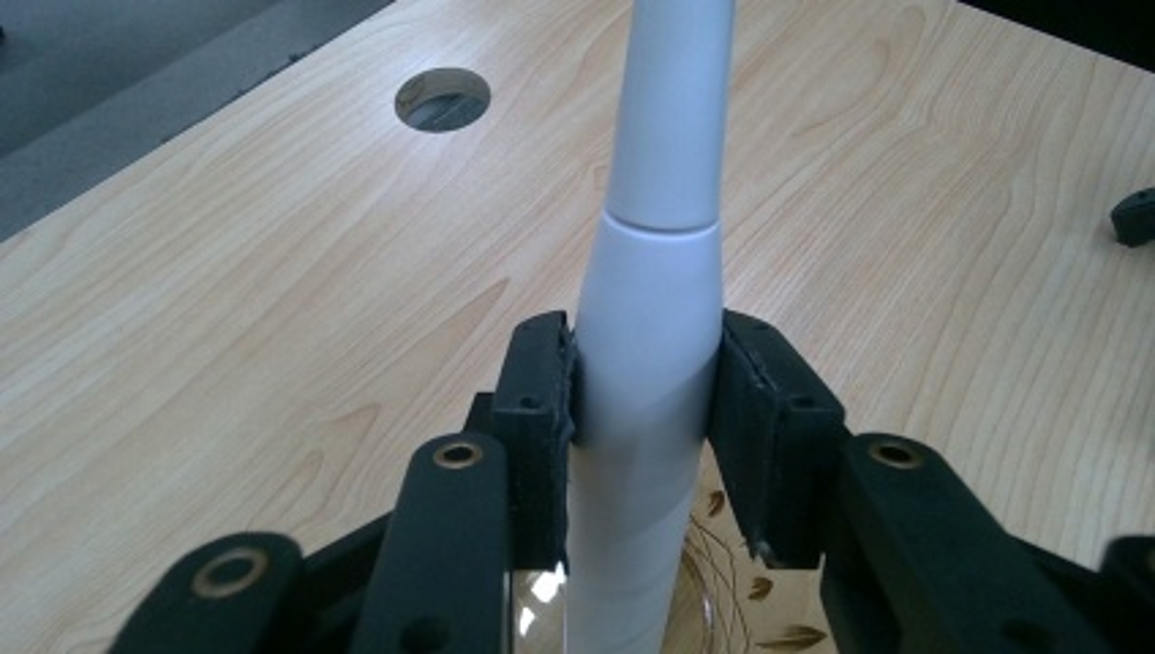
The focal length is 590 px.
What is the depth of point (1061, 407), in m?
0.218
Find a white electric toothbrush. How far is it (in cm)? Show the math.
Location: (646, 331)
Opposite edges: (578, 323), (720, 329)
Apparent size = sqrt((720 - 578)**2 + (329 - 323)**2) = 142 px
Physical size ~ 2.2 cm
Distance = focal length * physical size / apparent size = 590 * 2.2 / 142 = 9.1 cm
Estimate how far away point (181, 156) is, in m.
0.285
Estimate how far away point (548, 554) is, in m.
0.078
